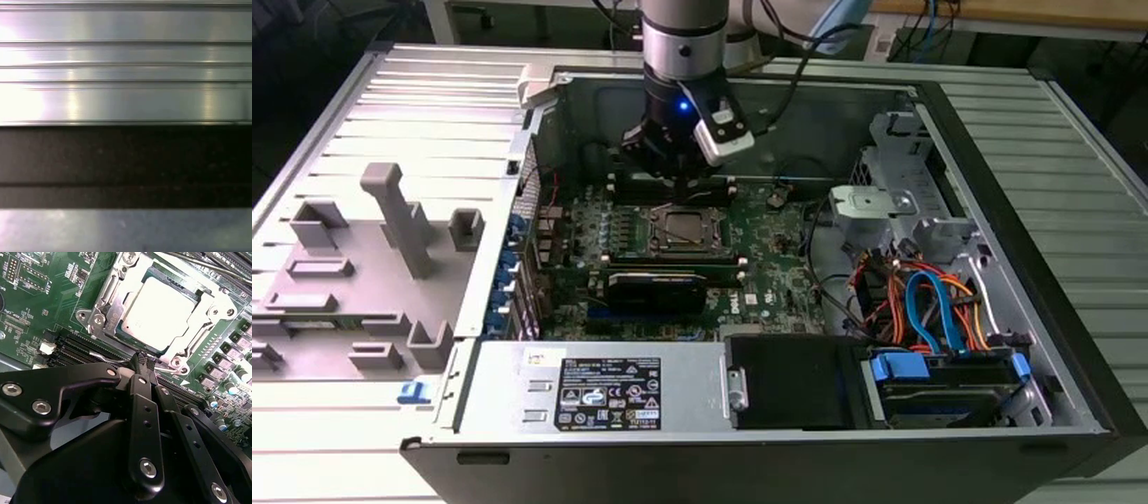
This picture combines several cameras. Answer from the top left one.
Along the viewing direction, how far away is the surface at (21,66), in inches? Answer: About 8.3 in.
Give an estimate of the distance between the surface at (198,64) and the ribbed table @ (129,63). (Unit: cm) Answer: About 6.8 cm.
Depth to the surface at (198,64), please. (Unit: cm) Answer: About 20.6 cm.
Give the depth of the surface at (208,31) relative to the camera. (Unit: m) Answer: About 0.207 m.
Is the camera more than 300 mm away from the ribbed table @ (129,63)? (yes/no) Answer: No.
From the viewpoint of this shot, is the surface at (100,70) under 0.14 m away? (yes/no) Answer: No.
